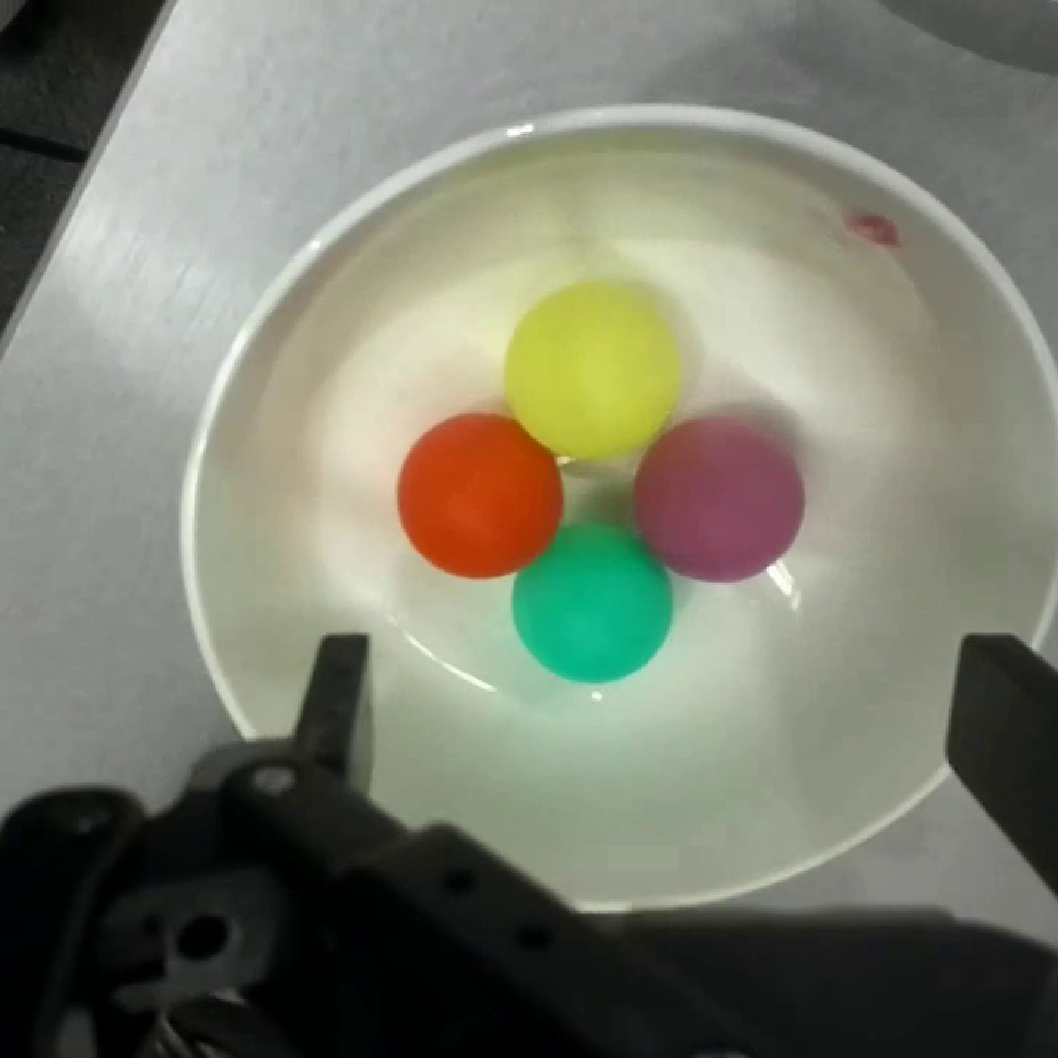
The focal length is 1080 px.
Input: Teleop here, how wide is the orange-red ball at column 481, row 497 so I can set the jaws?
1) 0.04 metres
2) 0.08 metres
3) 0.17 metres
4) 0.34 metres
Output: 1)
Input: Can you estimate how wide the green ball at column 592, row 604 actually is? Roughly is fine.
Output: 0.04 metres.
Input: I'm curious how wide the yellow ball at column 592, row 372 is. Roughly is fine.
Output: 0.04 metres.
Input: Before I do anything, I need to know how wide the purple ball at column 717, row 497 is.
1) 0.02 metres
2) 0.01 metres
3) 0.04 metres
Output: 3)
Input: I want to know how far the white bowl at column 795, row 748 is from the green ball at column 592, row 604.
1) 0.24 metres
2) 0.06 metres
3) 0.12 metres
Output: 2)
